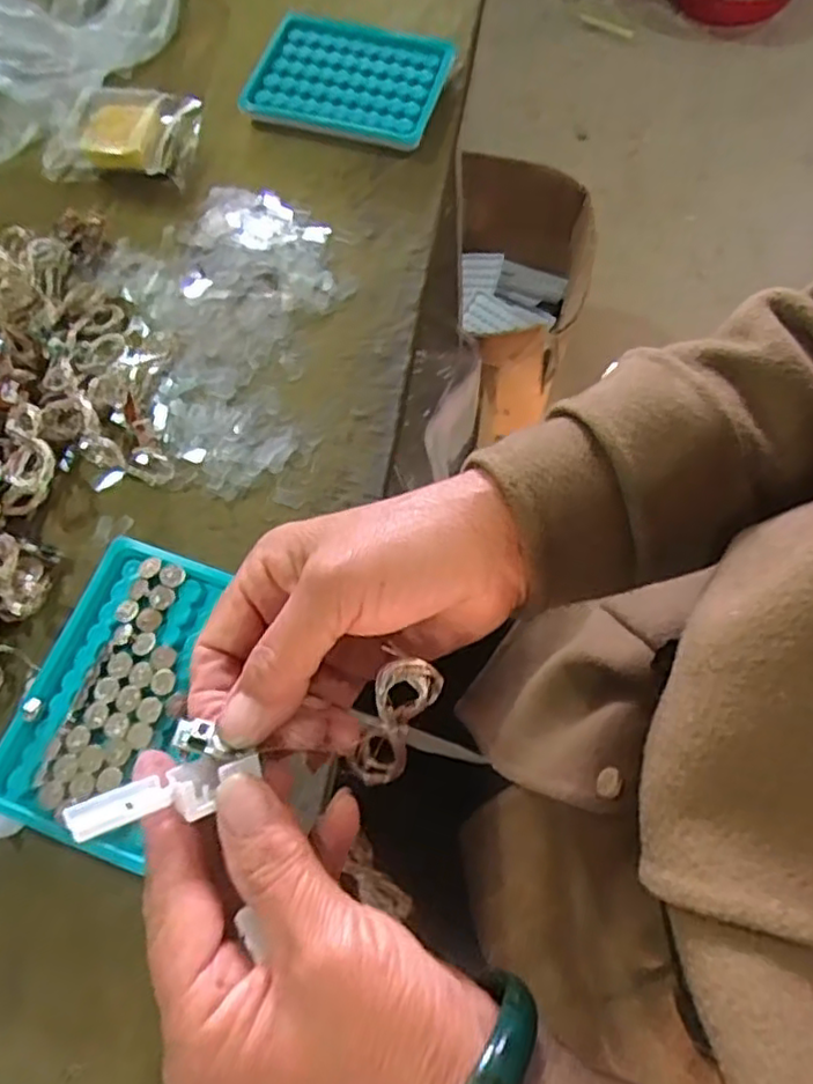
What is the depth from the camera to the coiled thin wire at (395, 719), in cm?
25.8
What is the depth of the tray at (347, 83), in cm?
51.4
